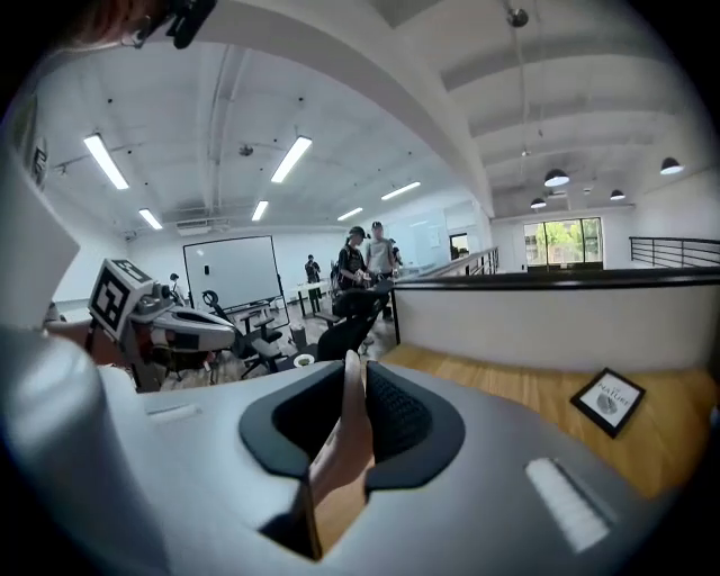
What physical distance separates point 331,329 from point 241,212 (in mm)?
5843

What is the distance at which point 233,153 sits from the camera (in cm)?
241.0

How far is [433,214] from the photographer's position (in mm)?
5093

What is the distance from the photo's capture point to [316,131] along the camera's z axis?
2596 mm

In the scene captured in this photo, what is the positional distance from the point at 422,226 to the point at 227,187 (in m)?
5.928

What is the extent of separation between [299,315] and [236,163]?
395.6 centimetres

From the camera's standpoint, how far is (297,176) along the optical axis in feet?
13.216

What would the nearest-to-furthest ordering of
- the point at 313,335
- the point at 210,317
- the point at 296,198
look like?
the point at 210,317 → the point at 313,335 → the point at 296,198

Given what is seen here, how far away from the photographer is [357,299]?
2.296 feet

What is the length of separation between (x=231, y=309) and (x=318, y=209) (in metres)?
5.290

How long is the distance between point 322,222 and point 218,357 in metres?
5.506

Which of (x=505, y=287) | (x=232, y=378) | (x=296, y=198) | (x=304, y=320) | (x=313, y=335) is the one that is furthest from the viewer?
(x=296, y=198)

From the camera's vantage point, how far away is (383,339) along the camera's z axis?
8.707ft

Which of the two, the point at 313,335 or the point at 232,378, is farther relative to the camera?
the point at 313,335

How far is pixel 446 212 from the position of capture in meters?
4.968

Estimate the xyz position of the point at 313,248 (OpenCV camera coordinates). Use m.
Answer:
(-1.724, -1.325, 6.179)

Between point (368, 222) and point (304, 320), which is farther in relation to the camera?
point (368, 222)

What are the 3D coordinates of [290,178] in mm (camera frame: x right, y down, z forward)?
(-1874, -2878, 4041)

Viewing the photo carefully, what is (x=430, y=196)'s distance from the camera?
5045mm

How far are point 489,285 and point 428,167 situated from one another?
557.7cm

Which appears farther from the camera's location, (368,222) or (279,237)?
(368,222)

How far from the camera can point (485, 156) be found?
11.612 ft

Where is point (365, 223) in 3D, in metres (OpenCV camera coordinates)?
(0.229, -2.407, 6.586)
